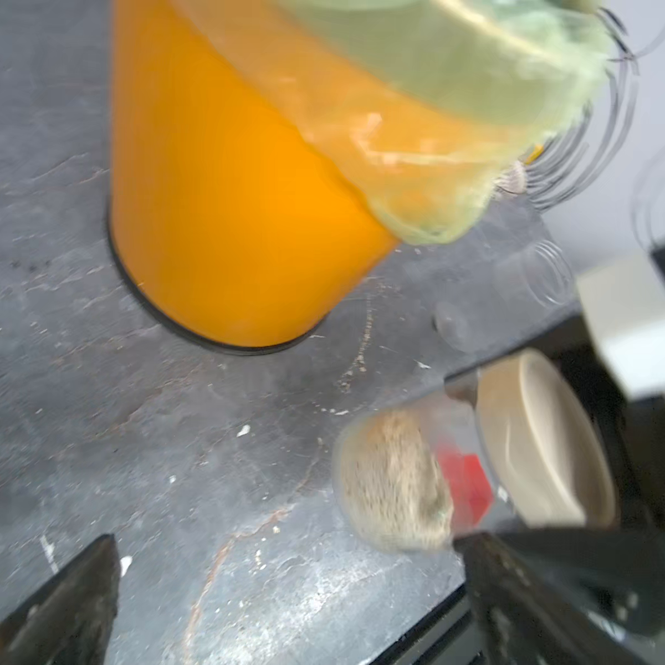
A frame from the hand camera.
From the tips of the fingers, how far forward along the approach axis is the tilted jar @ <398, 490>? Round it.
Approximately 8 cm.
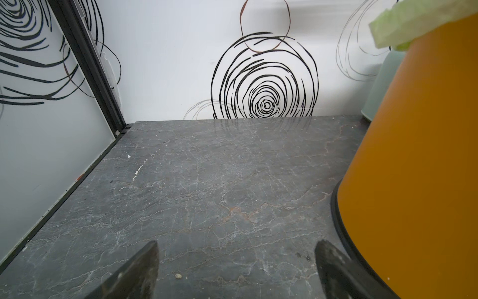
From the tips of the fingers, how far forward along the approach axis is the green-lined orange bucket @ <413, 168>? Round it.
Approximately 5 cm.
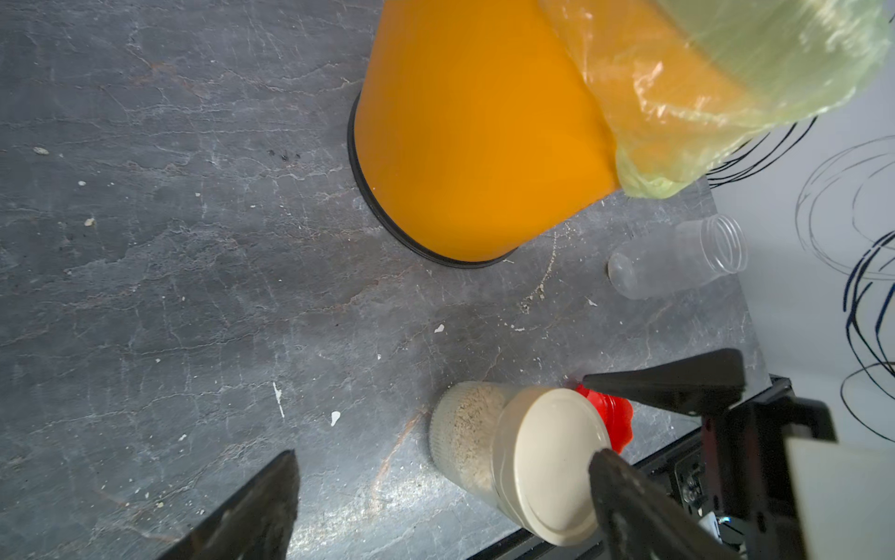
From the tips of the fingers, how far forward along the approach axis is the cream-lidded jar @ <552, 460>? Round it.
Approximately 6 cm.
